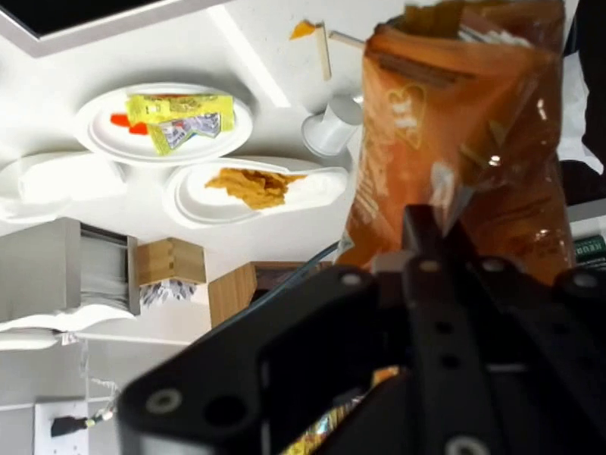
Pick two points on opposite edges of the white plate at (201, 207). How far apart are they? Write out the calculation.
True span ≈ 20.7 cm
Edges: (163, 202), (344, 169)
Span in the image = √((344 - 163)² + (202 - 169)²) = 184 px
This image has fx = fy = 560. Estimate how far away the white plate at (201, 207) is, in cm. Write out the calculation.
Depth = focal length · true span / span in the image = 560 · 20.7 / 184 = 63.0 cm
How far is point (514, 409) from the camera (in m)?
0.086
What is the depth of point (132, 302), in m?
0.737
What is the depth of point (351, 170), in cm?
64.9
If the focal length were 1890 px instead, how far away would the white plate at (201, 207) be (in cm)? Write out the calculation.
Depth = focal length · true span / span in the image = 1890 · 20.7 / 184 = 212.6 cm
